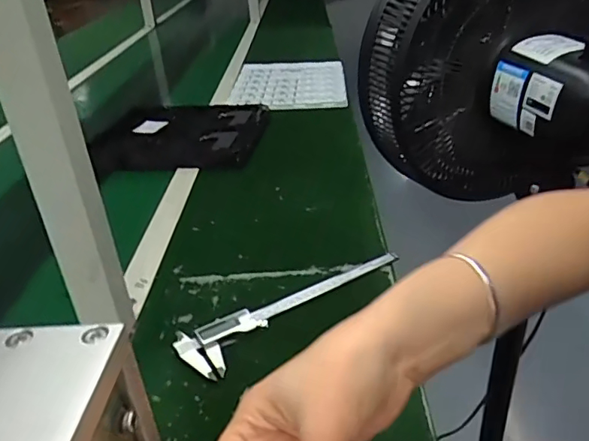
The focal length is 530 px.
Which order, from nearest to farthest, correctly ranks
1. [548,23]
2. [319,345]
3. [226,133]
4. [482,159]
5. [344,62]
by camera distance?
[319,345]
[482,159]
[548,23]
[226,133]
[344,62]

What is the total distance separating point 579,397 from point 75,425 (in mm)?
1550

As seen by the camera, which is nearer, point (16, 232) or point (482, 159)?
point (482, 159)

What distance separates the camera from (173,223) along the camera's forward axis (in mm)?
759

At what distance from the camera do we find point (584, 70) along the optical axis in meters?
0.48

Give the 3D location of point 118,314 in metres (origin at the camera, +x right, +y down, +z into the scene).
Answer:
(-0.178, 0.096, 0.549)

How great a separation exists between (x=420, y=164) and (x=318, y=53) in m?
1.64

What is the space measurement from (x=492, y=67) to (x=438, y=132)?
0.356 ft

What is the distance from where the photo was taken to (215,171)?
926 millimetres

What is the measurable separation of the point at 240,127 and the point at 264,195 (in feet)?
0.77

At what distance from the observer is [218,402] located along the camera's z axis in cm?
49.1

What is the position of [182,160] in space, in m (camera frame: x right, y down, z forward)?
(-0.202, -0.109, 0.968)

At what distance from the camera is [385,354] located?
0.26 meters

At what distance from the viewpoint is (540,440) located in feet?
4.78

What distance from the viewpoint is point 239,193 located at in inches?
33.53

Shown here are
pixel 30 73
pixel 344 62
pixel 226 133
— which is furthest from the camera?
pixel 344 62

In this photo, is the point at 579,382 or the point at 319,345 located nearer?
the point at 319,345

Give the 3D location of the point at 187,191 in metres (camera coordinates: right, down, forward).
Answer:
(-0.171, -0.046, 0.859)

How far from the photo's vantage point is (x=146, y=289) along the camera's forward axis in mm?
654

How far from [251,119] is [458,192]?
0.54m

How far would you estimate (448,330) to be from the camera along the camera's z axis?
28.3cm

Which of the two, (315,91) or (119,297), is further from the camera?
(315,91)

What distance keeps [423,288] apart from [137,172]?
0.75 m
